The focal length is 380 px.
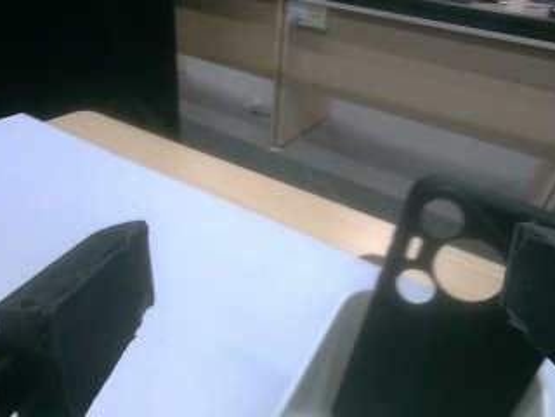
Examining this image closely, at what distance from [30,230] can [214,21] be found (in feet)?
5.27

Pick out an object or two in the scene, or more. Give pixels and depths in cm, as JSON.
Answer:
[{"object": "case", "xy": [436, 330], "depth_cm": 17.6}]

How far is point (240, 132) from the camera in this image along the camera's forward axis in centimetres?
203.9

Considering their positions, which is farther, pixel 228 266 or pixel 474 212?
pixel 228 266

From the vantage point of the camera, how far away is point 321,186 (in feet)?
5.50

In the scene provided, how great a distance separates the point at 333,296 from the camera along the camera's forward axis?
0.32m

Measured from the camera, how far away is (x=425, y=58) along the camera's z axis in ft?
4.45

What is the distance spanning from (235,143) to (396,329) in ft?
5.97

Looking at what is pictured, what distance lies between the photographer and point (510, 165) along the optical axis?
1.94m

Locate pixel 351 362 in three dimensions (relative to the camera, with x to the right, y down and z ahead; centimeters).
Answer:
(4.2, 8.7, 21.1)

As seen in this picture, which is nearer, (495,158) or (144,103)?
(144,103)

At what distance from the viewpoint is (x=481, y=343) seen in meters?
0.17

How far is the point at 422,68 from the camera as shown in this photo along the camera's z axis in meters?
1.39

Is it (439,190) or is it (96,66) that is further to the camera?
(96,66)

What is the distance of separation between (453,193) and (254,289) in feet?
0.66

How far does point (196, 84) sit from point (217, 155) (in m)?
0.92

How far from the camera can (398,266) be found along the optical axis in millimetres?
178

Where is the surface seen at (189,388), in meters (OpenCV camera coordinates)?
(-0.057, 0.117, 0.247)
